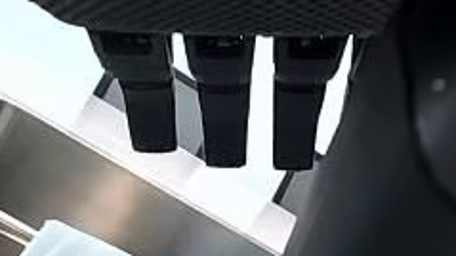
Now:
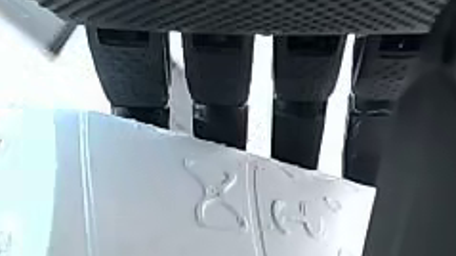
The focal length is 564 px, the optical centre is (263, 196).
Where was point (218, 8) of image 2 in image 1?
on the gripper
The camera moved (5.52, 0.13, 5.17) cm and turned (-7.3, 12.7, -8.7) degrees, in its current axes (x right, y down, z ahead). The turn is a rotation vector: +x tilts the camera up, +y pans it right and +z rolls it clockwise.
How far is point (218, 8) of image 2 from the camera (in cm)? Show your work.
In image 1: it moves with the camera, so can't triangulate
Depth by eye: about 7.5 cm
